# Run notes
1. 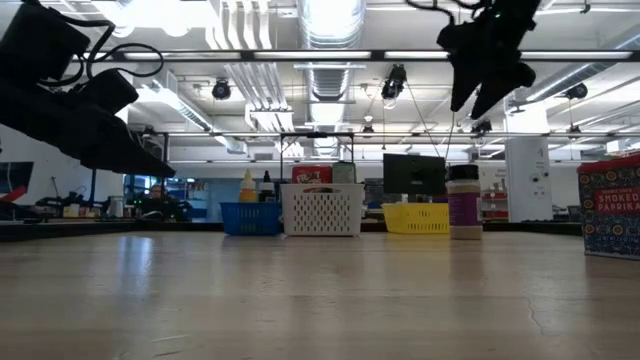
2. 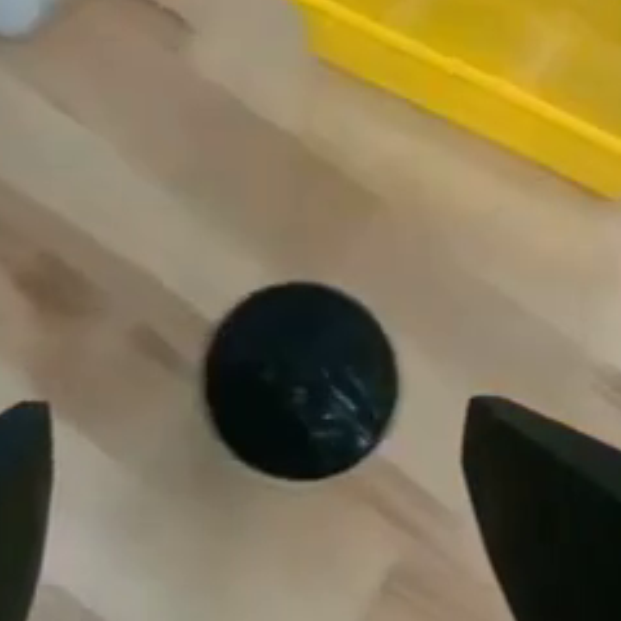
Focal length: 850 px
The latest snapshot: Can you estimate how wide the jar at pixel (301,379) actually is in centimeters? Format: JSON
{"estimate_cm": 4.2}
